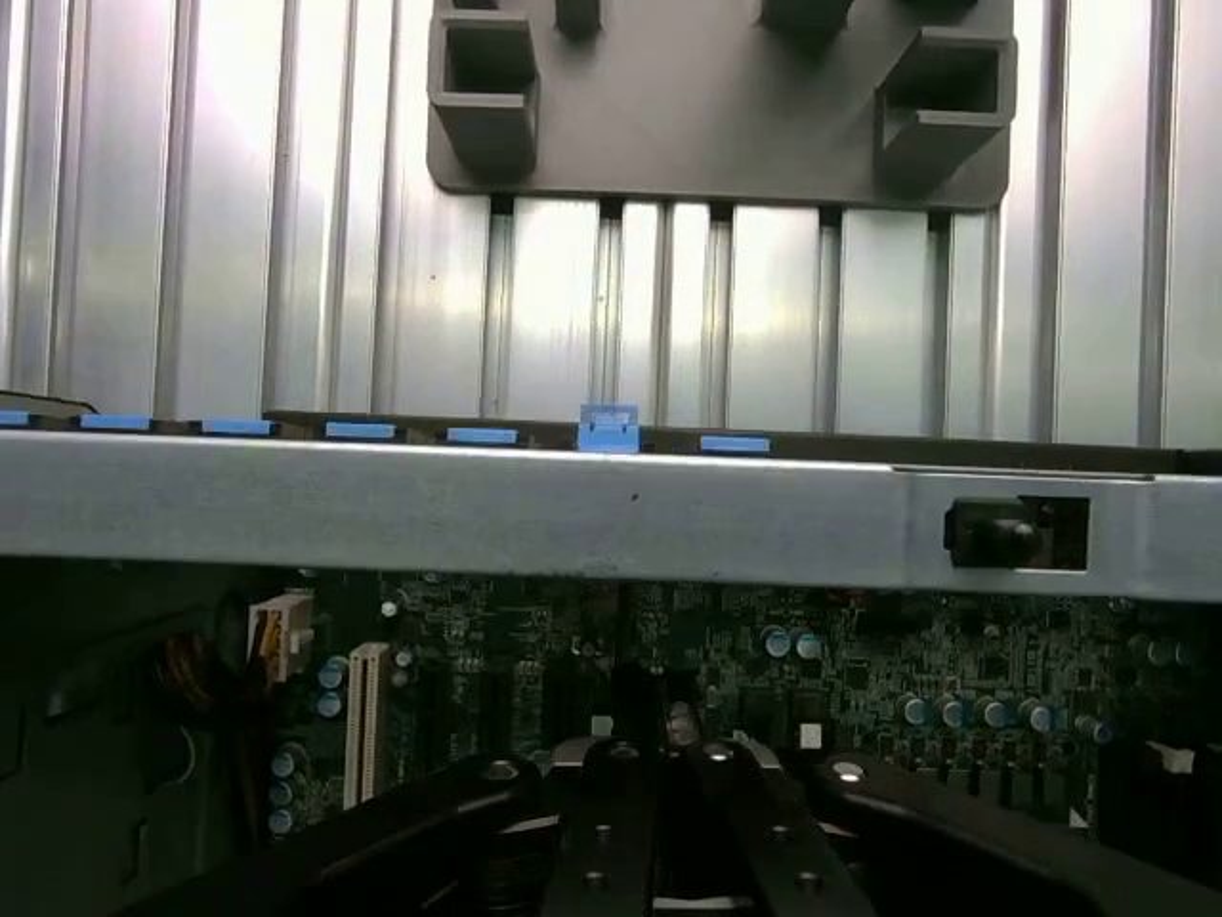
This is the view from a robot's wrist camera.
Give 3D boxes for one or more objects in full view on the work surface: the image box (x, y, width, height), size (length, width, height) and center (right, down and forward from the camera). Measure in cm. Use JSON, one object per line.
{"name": "gray plastic fixture", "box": [874, 27, 142, 170], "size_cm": [3.5, 3.3, 4.6], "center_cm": [10.9, -11.4, 25.5]}
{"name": "gray plastic fixture", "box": [428, 10, 112, 170], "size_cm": [3.6, 3.2, 4.7], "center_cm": [-4.0, -11.9, 25.4]}

